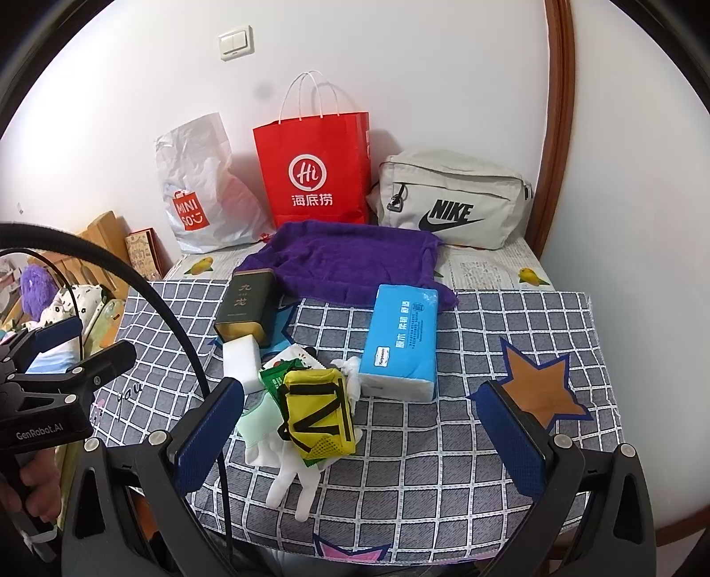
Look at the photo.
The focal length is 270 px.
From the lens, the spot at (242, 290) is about 39.9 centimetres away.
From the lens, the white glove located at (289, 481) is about 24.6 centimetres away.
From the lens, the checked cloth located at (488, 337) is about 38.8 centimetres away.
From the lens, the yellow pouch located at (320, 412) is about 27.9 centimetres away.
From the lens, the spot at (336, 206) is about 57.0 centimetres away.
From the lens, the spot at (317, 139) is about 46.9 centimetres away.
